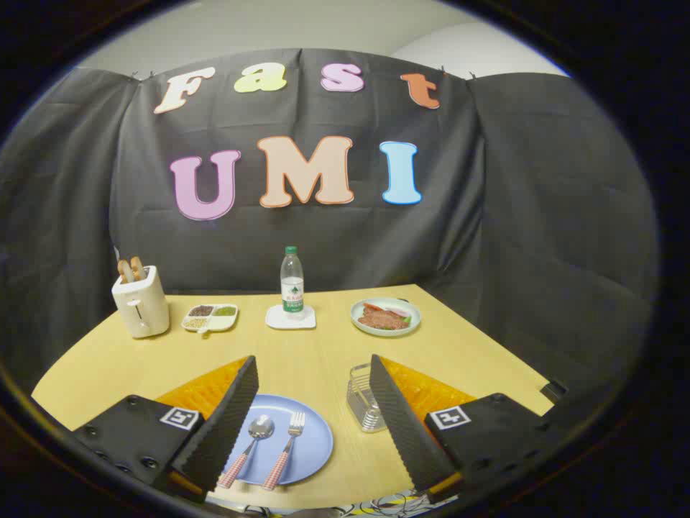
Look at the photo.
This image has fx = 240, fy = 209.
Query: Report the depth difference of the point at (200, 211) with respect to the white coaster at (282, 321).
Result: Along the optical axis, the point at (200, 211) lies beyond the white coaster at (282, 321) by 13.1 cm.
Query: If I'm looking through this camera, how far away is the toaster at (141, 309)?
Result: Seen from the camera, the toaster at (141, 309) lies at a depth of 42.7 cm.
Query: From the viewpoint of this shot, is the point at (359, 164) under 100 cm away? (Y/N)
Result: Y
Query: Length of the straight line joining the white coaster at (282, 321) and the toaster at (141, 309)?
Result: The Euclidean distance from the white coaster at (282, 321) to the toaster at (141, 309) measures 40.4 cm.
